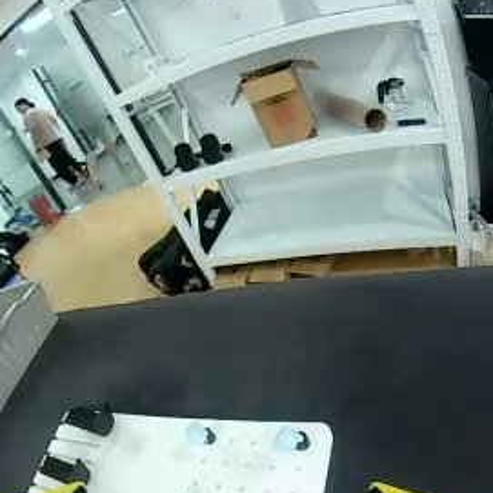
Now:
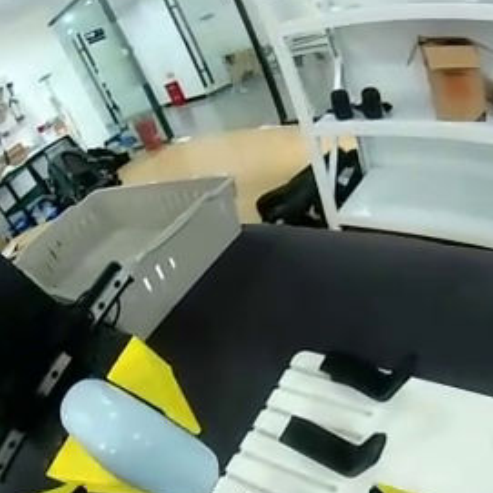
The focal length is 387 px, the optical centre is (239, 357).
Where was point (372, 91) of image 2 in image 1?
[209, 138]
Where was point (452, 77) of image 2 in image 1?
[277, 104]
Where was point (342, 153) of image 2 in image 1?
[209, 196]
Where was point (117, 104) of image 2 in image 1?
[8, 187]
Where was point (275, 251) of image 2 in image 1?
[73, 334]
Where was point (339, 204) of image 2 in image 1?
[207, 248]
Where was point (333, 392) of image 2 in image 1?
[83, 436]
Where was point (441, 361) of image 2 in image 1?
[154, 398]
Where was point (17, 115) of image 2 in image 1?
out of view
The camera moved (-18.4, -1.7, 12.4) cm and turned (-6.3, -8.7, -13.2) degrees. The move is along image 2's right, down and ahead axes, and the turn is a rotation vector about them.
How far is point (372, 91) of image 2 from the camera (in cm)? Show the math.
In image 1: (209, 138)
Lens distortion: too large to triangulate
Depth by eye ≈ 104.5 cm
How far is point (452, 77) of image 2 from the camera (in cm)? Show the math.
In image 1: (277, 104)
Lens distortion: too large to triangulate
Depth by eye ≈ 81.8 cm
